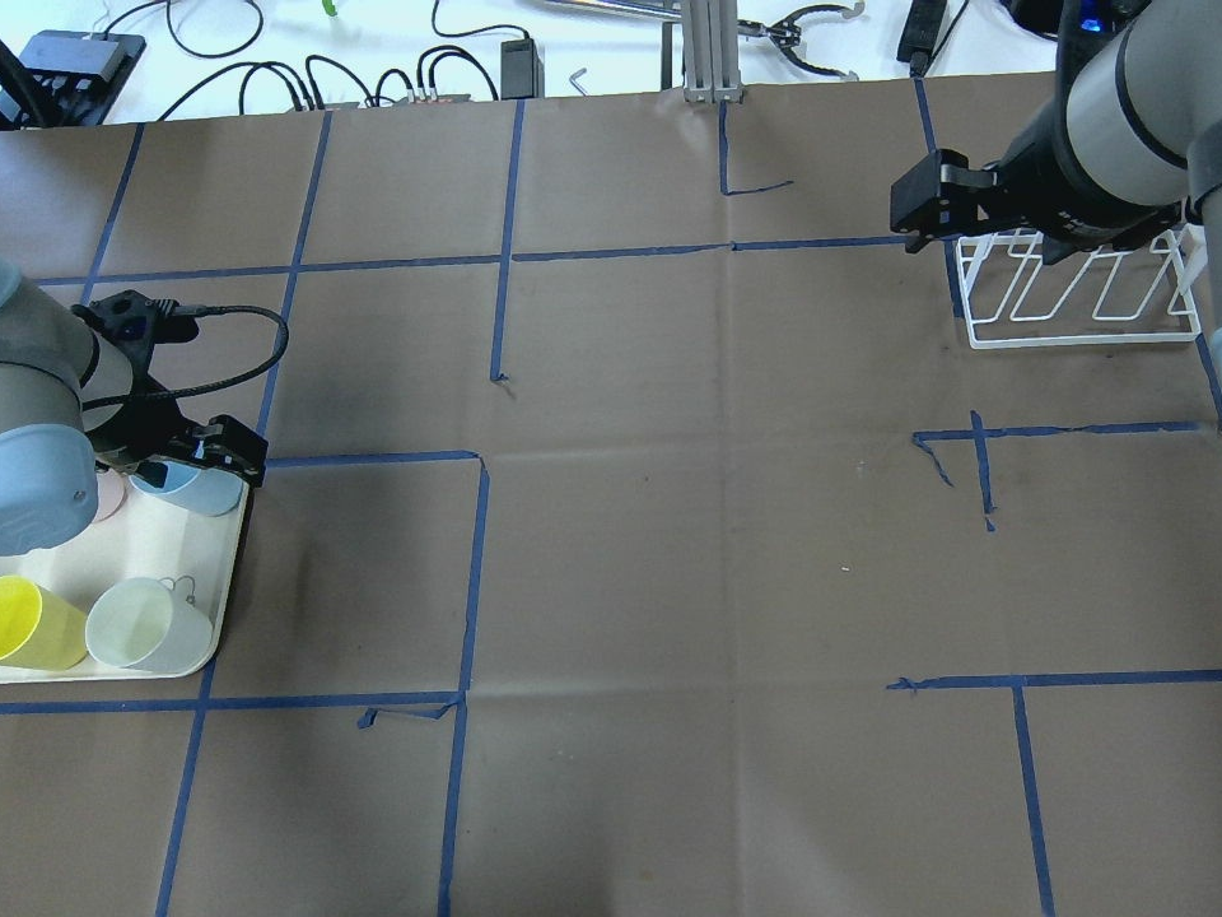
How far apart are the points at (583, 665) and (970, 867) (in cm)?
36.4
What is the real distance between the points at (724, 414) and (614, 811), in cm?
38.5
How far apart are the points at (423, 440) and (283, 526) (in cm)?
15.7
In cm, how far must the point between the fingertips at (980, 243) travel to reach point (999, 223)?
8.7
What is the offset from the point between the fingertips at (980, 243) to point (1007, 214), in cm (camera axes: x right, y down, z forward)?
-1.2, 0.5, -8.8
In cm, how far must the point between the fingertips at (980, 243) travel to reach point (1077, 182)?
16.2
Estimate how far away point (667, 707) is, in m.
0.781
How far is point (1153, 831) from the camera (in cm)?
72.3
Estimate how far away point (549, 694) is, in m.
0.797
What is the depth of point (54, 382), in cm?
54.6
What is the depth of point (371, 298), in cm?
98.4
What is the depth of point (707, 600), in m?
0.824
